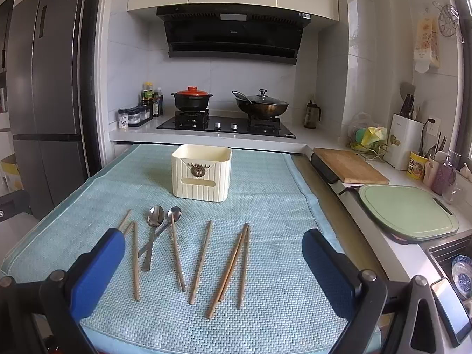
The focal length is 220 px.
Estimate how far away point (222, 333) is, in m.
0.25
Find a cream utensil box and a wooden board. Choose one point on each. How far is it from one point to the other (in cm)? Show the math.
Cream utensil box: at (199, 167), depth ≈ 57.3 cm
Wooden board: at (345, 162), depth ≈ 71.2 cm
Difference in the image plane ≈ 54.1 cm
Depth difference = 71.2 - 57.3 = 13.9 cm
Distance = √(difference in the image plane² + depth difference²) = √(54.1² + 13.9²) = 55.9 cm
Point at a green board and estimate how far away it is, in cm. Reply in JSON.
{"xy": [393, 211], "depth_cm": 41.3}
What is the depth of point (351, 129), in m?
0.95
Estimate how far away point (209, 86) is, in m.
1.48
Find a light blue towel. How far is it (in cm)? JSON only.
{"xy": [284, 328], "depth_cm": 25.3}
